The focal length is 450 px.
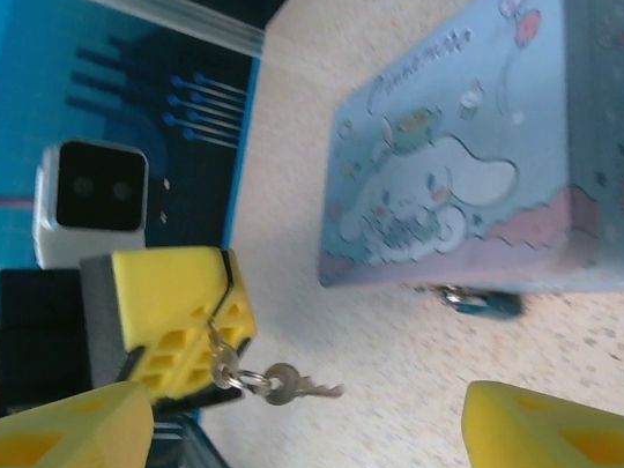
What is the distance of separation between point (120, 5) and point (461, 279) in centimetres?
82.6

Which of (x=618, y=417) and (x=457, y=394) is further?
(x=457, y=394)

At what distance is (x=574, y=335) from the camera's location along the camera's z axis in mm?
215

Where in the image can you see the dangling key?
(304, 388)

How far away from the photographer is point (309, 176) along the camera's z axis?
531 mm

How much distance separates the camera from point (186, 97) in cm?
83.8

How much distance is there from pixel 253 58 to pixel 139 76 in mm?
226

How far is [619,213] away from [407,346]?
18.3 centimetres

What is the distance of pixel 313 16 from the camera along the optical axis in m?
0.619

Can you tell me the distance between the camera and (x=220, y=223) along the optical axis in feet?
2.800

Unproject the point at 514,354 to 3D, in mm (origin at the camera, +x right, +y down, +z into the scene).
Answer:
(108, 64, 242)

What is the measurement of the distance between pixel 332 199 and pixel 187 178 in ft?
1.937

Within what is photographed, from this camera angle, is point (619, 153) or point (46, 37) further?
point (46, 37)

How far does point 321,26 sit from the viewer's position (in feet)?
1.919

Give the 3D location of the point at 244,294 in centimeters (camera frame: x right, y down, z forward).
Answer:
(-2.3, 2.0, 15.1)

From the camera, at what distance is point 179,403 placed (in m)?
0.185

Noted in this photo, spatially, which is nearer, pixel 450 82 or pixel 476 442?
pixel 476 442

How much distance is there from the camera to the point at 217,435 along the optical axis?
0.648 meters
